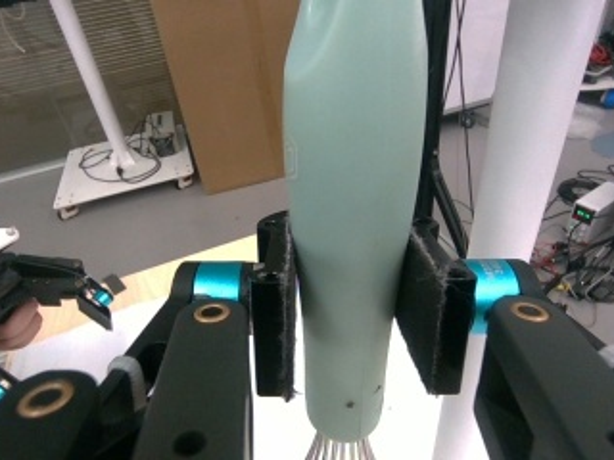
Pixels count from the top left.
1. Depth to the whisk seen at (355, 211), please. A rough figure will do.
I'd say 0.08 meters.
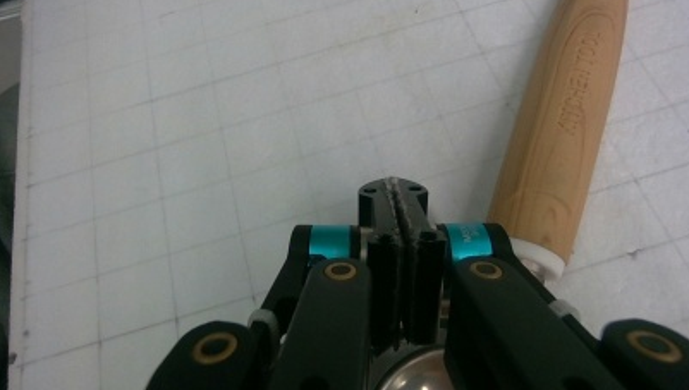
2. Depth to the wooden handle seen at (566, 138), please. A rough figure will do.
I'd say 0.10 meters.
